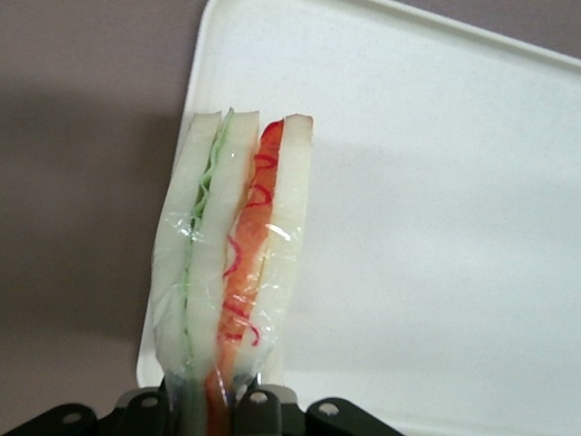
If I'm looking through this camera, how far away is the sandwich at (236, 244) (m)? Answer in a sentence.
Measured from the camera, the sandwich at (236, 244) is 0.149 m away.
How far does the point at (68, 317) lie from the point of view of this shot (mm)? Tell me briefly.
The point at (68, 317) is at a depth of 262 mm.
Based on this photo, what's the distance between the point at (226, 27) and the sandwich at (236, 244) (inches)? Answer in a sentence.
The segment joining the point at (226, 27) and the sandwich at (236, 244) has a length of 5.2 in.
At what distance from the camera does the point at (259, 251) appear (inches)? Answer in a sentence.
The camera sees the point at (259, 251) at a depth of 5.9 in.
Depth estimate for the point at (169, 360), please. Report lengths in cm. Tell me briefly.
The depth of the point at (169, 360) is 13.7 cm.
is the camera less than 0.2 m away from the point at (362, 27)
no
